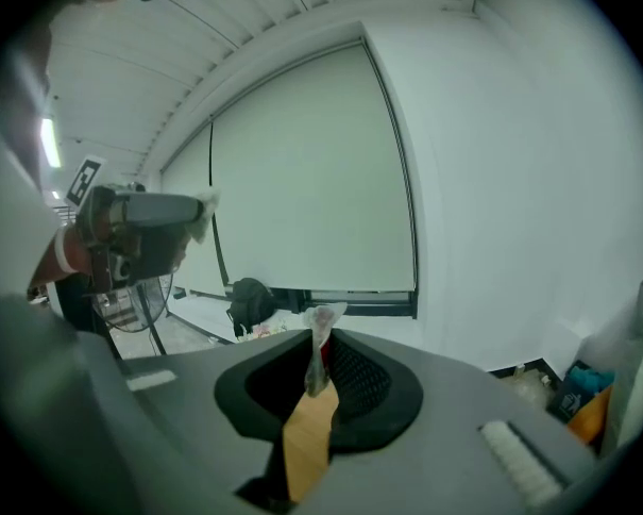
Operator: Let me know the depth of the point at (x=191, y=324). [centimeters]
Robot: 144.2
Operator: If I'm looking through this camera, how far away is the point at (x=276, y=225)? [centimeters]
Robot: 116.5
Operator: Give the depth of the point at (x=270, y=242) relative to the camera. [centimeters]
Robot: 121.5
Operator: From the viewpoint of this shot, is the point at (x=396, y=315) under 70 centimetres away? Reply YES or NO.
Robot: NO.
Operator: In this picture, how far from the camera is the point at (x=318, y=263)? [centimeters]
Robot: 109.0
Operator: Compute the norm of the vector from the point at (x=191, y=324) to the point at (x=396, y=315). [centimeters]
Robot: 204.0
Operator: Depth check: is the point at (x=375, y=167) in front of the point at (x=401, y=295) from the camera's point of view? Reply YES or NO.
Robot: YES.
